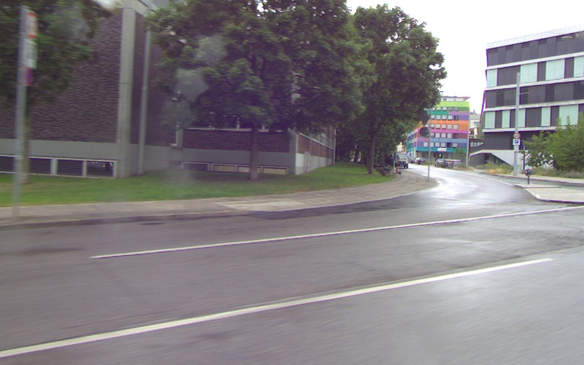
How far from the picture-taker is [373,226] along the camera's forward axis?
34.3 feet

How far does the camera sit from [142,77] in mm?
21189

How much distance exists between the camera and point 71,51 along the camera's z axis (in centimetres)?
1493

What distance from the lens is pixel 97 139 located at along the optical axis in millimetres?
20783

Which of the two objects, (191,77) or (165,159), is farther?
(165,159)

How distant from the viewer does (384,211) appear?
13.3 meters

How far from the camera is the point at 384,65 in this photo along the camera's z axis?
29.4 metres

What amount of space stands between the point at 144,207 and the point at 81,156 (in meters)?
11.5

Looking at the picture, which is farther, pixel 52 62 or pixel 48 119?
pixel 48 119

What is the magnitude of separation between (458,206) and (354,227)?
18.6 feet

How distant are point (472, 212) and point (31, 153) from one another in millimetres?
19629

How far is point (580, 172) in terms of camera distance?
44.0m

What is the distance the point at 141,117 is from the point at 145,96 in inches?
74.0

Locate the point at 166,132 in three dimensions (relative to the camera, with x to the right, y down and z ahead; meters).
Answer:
(-7.24, -2.74, 25.59)

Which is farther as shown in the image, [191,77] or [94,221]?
[191,77]

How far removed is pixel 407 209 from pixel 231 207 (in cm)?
514

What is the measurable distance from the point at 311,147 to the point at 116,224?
2716 cm

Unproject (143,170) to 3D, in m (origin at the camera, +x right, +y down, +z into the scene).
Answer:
(-7.47, -0.57, 22.43)

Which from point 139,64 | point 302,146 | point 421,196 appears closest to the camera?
point 421,196

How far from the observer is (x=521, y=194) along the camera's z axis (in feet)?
62.4

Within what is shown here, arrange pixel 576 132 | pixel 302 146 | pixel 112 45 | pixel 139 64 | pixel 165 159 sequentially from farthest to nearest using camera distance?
pixel 576 132
pixel 302 146
pixel 165 159
pixel 139 64
pixel 112 45

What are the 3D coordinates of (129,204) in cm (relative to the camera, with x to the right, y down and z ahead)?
(-435, 57, 1194)

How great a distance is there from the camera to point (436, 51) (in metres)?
28.5
